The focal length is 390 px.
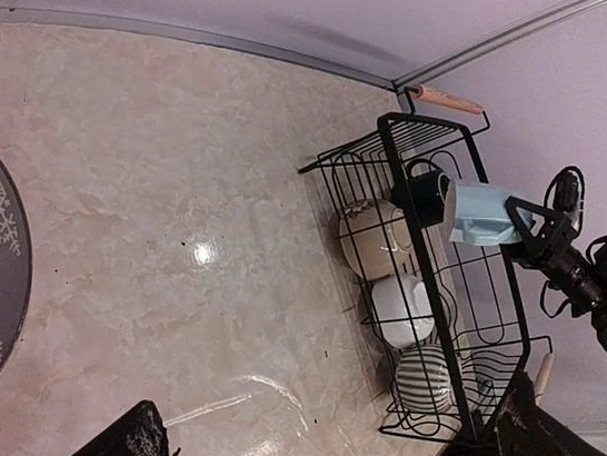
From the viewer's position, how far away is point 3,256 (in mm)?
221

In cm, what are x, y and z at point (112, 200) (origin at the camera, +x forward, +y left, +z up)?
(33.7, 17.8, 2.5)

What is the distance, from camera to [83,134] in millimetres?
328

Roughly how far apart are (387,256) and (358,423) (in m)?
0.230

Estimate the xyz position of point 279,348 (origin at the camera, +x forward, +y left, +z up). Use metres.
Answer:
(0.429, 0.028, -0.136)

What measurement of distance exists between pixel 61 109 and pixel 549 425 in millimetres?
408

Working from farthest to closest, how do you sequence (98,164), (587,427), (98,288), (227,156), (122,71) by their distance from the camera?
(587,427)
(227,156)
(122,71)
(98,164)
(98,288)

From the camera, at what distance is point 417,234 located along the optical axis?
406mm

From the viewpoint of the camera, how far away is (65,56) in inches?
12.74

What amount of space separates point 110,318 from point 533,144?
2.590 ft

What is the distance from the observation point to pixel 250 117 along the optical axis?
490mm

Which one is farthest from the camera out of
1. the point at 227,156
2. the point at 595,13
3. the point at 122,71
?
the point at 595,13

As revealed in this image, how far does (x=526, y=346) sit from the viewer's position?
0.602m

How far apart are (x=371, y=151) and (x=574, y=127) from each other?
0.425m

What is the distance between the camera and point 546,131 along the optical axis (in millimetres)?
676

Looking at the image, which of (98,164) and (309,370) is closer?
(98,164)

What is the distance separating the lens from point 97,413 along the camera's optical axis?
0.897 feet

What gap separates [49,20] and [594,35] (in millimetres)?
903

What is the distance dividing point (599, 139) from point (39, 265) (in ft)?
2.906

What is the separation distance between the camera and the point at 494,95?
74.0 centimetres

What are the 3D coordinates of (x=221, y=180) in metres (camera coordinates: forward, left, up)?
(0.432, 0.092, 0.053)

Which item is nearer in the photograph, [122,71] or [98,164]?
[98,164]

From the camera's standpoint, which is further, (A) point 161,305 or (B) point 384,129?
(B) point 384,129
